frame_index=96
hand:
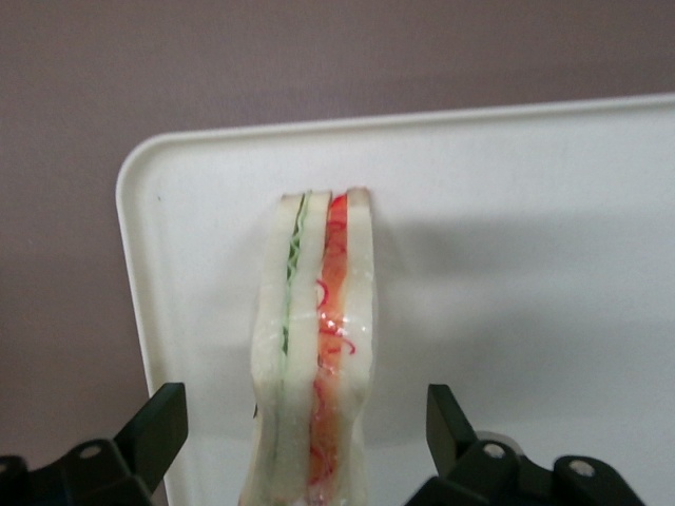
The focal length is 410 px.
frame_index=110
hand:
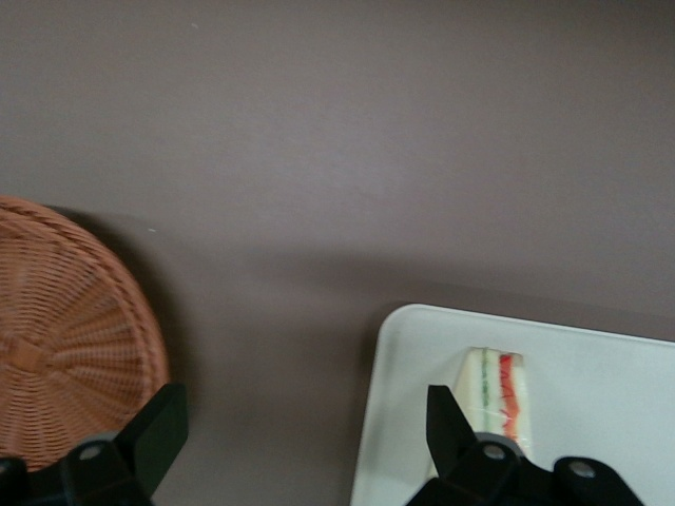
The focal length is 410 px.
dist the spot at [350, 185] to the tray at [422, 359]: 171 mm
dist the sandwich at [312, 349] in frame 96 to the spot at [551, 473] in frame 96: 83 mm
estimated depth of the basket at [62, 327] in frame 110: 370 mm
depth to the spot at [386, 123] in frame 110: 354 mm
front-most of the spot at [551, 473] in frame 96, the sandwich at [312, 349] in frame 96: the spot at [551, 473] in frame 96
